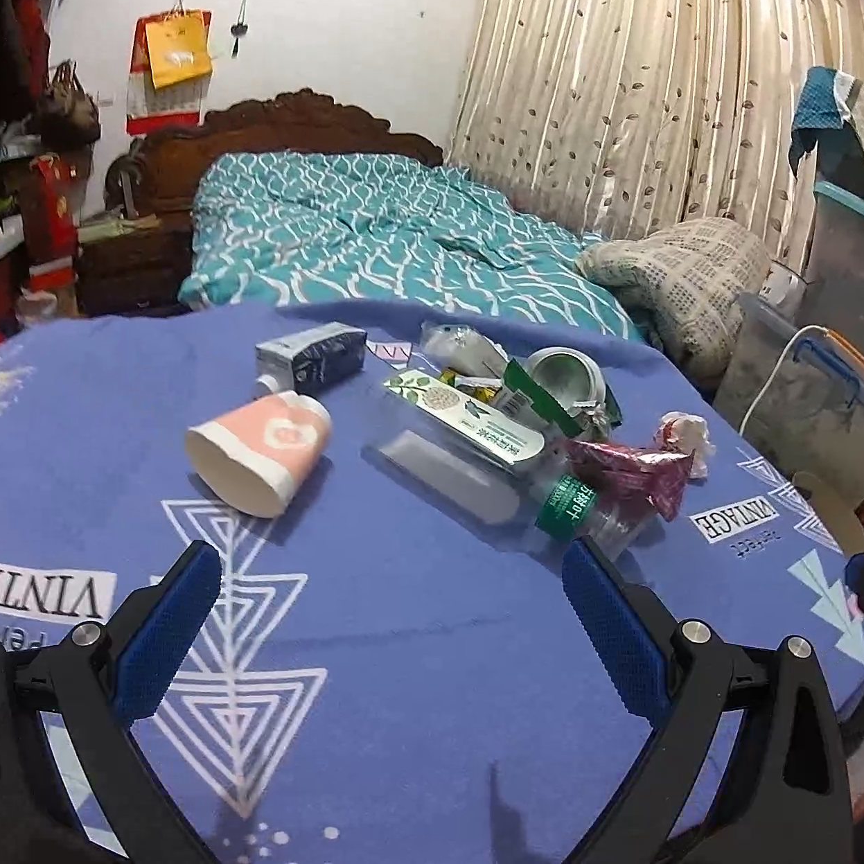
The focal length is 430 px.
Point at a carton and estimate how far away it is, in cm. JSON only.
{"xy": [313, 357], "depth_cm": 37.2}
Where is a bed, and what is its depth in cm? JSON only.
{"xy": [391, 240], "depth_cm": 109.5}
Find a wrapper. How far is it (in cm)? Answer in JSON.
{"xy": [631, 473], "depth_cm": 22.7}
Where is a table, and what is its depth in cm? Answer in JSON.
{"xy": [406, 656], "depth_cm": 20.0}
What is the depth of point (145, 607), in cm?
7.5
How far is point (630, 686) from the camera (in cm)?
6.8
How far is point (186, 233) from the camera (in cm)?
145.5
